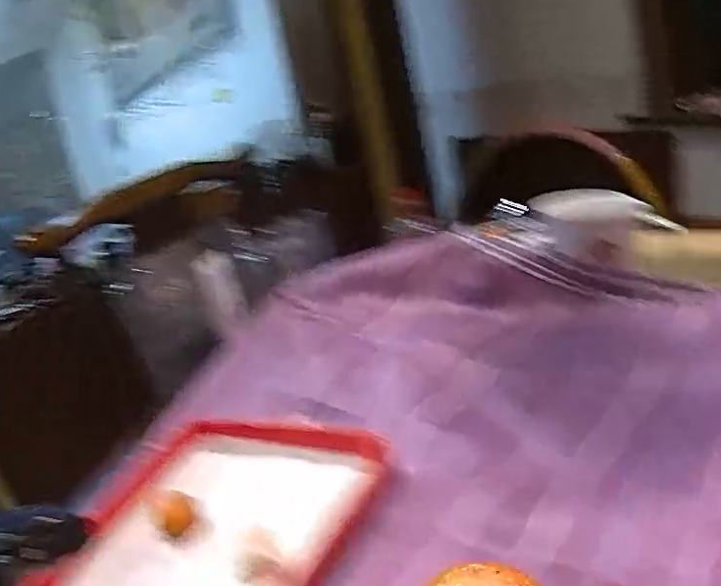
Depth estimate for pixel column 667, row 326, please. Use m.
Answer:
0.493
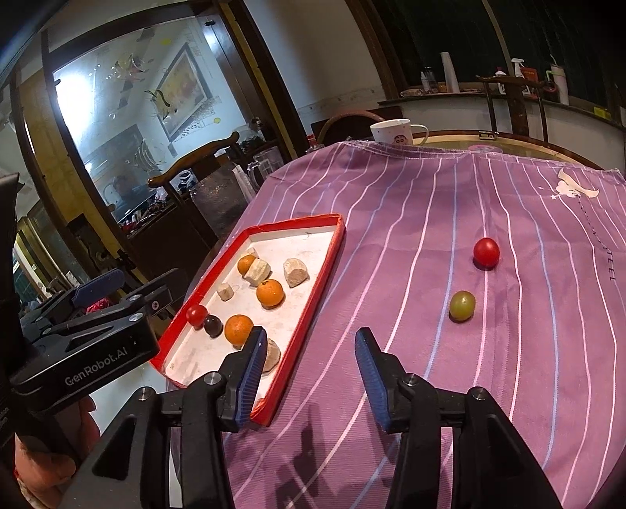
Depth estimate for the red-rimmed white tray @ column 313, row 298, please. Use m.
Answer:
0.253
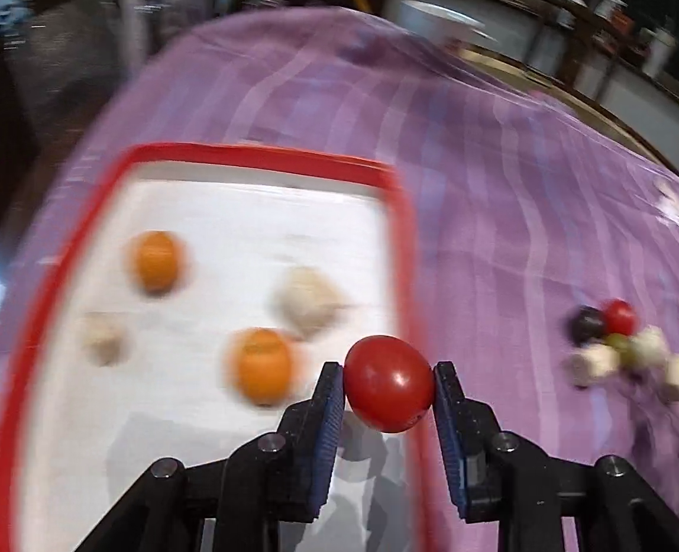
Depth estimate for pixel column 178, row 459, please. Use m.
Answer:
0.143
